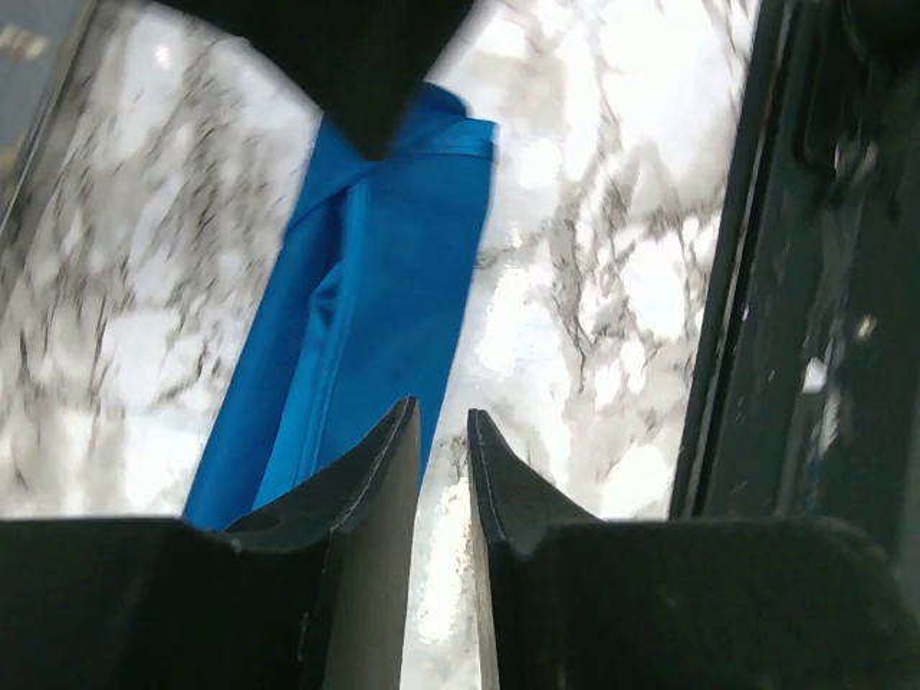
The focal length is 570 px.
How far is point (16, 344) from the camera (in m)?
0.225
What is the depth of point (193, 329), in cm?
24.1
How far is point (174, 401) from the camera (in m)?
0.237
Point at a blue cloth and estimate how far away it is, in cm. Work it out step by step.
Pixel: (355, 327)
Opposite edges: (267, 288), (452, 355)
Size in the image = √((452 - 267)² + (355 - 288)²) = 197 px
Physical size ≈ 8.4 cm
Distance from the camera = focal length · physical size / size in the image = 570 · 8.4 / 197 = 24.3 cm
